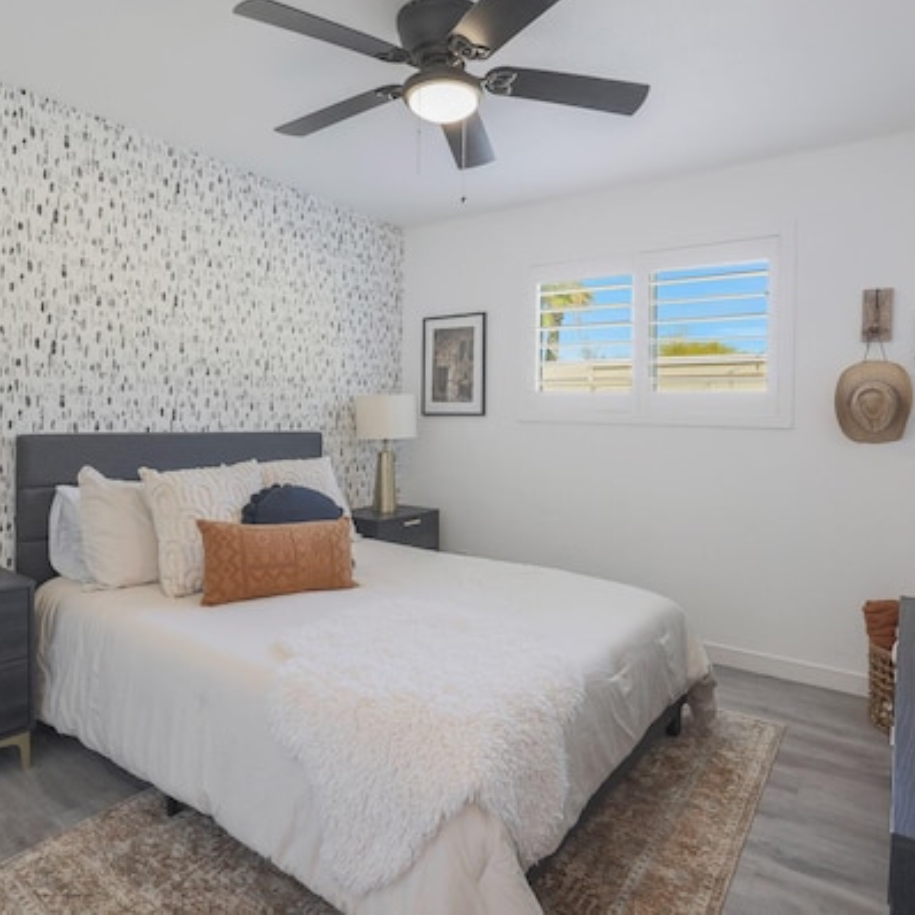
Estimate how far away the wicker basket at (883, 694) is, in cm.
278.7
